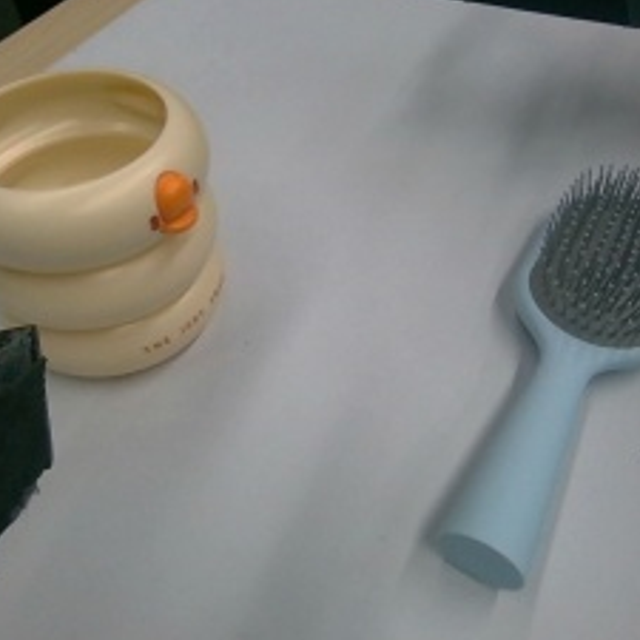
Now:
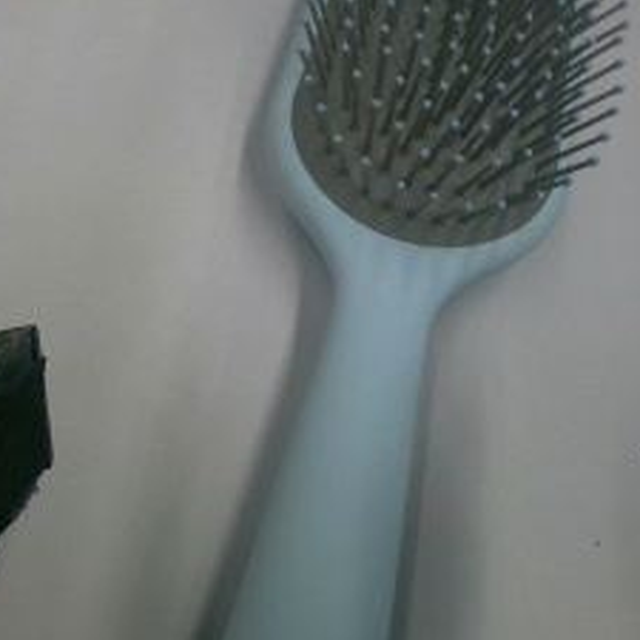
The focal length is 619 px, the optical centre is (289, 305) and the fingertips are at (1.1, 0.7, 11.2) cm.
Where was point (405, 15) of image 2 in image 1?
[593, 240]
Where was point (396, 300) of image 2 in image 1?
[569, 368]
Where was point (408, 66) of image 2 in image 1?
[592, 259]
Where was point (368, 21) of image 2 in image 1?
[574, 240]
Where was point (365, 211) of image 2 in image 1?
[561, 322]
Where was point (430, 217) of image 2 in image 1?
[595, 330]
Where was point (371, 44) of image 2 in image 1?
[575, 249]
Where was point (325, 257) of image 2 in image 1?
[537, 341]
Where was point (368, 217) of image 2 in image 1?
[562, 325]
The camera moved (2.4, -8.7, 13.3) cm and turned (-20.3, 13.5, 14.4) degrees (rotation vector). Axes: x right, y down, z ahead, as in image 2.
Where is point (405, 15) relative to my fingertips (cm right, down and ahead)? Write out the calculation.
In image 1: (593, 240)
Lens distortion: small
With the camera's turn undone = (593, 240) rotated by (20.3, -13.5, -14.4) degrees = (399, -46)
Shift in y = -46 - 15 = -61 px
Pixels from centre = -46 - 305 = -351 px
Depth = (focal length * move down - pixels from centre * move ahead) / shift = (619 * (-8.7) - (-351) * 13.3) / (-61) = (-5385.3 - (-4668.3)) / (-61) = -717 / (-61) = 11.8 cm
Right of the camera = (x - centre x) * depth / focal length = (405 - 289) * 11.8 / 619 = 2.2 cm
Down from the camera = (y - centre y) * depth / focal length = (15 - 305) * 11.8 / 619 = -5.5 cm
From the fingertips = (right, down, depth) - fingertips = (2.2, -5.5, 11.8) - (1.1, 0.7, 11.2) = (1.1, -6.2, 0.6) cm
Between the fingers? no
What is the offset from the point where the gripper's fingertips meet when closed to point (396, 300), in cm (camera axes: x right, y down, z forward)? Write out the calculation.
In image 1: (569, 368)
Lens distortion: small
With the camera's turn undone = (569, 368) rotated by (20.3, -13.5, -14.4) degrees = (395, 97)
Shift in y = 97 - 300 = -203 px
Pixels from centre = 97 - 305 = -208 px
Depth = (focal length * move down - pixels from centre * move ahead) / shift = (619 * (-8.7) - (-208) * 13.3) / (-203) = (-5385.3 - (-2766.4)) / (-203) = -2618.9 / (-203) = 12.9 cm
Right of the camera = (x - centre x) * depth / focal length = (396 - 289) * 12.9 / 619 = 2.2 cm
Down from the camera = (y - centre y) * depth / focal length = (300 - 305) * 12.9 / 619 = -0.1 cm
From the fingertips = (right, down, depth) - fingertips = (2.2, -0.1, 12.9) - (1.1, 0.7, 11.2) = (1.1, -0.8, 1.7) cm
Between the fingers? no
